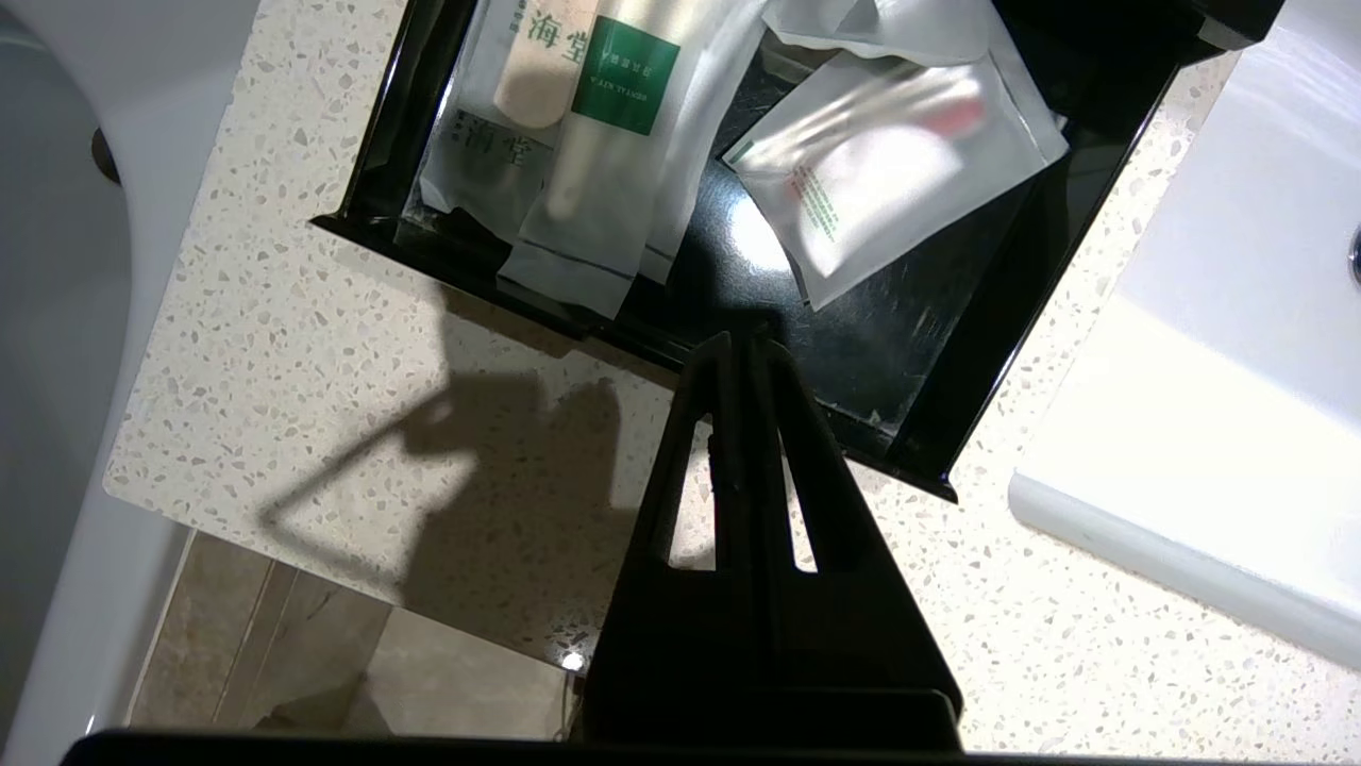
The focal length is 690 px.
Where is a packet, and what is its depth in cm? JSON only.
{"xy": [895, 142], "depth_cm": 22.3}
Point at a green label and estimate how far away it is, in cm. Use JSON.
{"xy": [631, 56], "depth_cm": 20.7}
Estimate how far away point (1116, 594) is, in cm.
28.0
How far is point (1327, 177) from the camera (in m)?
0.399
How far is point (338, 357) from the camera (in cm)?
25.1
